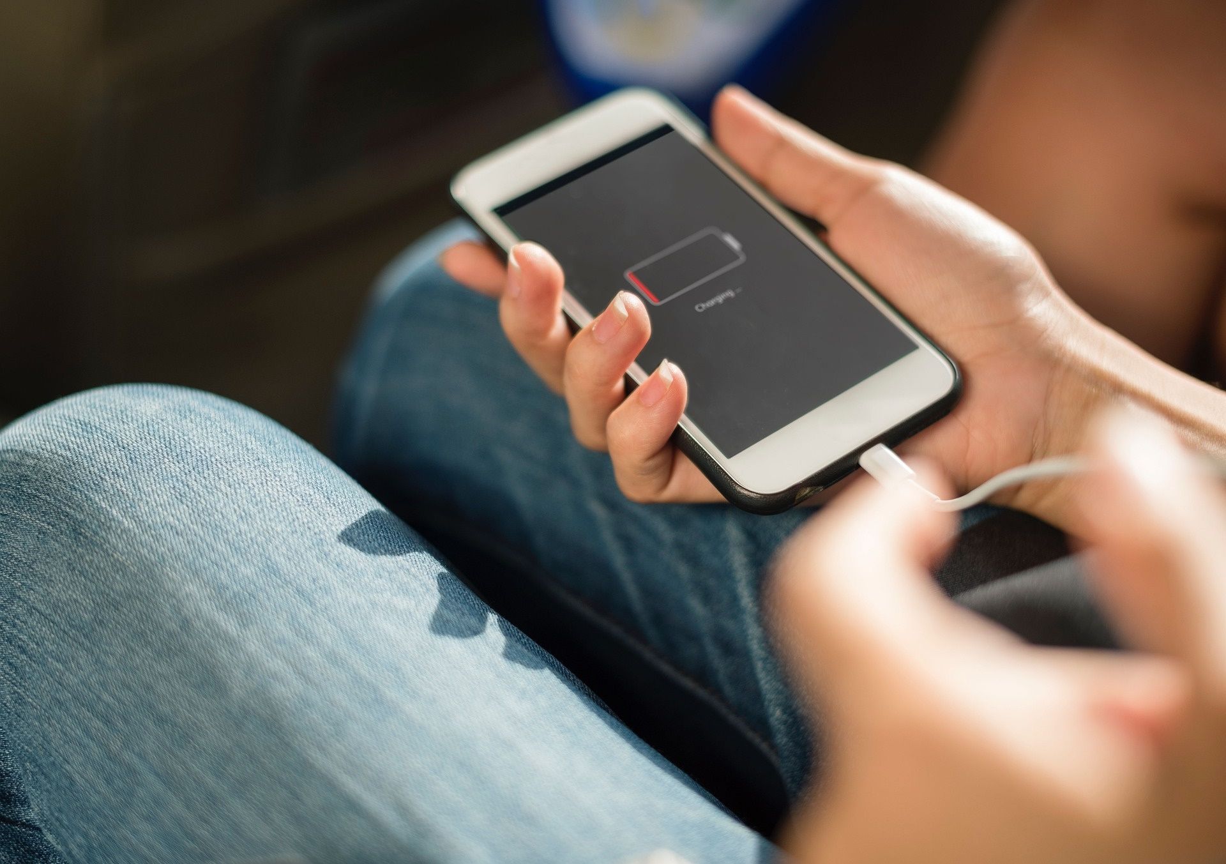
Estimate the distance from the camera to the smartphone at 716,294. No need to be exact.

Approximately 16 inches

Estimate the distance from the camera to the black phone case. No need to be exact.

Approximately 14 inches

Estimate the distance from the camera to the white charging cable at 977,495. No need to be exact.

Approximately 13 inches

